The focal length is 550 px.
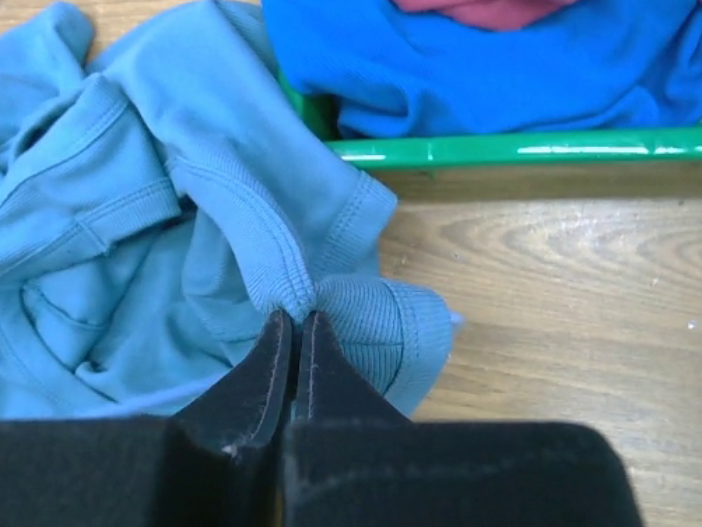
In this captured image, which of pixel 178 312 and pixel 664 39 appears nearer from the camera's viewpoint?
pixel 664 39

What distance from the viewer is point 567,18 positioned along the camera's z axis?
0.743ft

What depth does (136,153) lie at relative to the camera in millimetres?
259

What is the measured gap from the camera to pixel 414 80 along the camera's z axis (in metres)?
0.21

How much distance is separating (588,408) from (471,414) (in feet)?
0.17

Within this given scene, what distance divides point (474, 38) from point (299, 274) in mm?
143

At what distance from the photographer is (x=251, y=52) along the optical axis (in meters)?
0.23

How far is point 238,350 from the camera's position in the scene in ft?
0.91

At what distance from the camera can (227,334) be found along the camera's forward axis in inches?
10.81

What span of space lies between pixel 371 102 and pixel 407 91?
19mm

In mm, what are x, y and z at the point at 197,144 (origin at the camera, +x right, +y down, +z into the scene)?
(-62, -48, 217)

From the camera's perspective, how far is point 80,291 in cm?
28.1

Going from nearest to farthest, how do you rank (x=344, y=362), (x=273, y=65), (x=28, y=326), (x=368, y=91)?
(x=344, y=362), (x=368, y=91), (x=273, y=65), (x=28, y=326)

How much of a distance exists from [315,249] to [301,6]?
101mm

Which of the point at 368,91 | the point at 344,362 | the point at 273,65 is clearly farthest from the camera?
the point at 273,65

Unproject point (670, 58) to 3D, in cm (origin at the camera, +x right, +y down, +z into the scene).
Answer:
(13.6, -8.8, 23.7)

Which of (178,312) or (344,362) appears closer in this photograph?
(344,362)

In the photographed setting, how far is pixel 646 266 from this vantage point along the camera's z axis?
0.26 metres

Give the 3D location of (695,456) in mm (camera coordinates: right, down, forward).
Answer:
(155, 87, 255)

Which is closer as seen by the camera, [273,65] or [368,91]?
[368,91]

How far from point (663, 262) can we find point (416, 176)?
4.78 inches

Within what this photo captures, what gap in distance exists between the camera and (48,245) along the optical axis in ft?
0.87

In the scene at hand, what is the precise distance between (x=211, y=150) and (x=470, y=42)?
11.8 cm
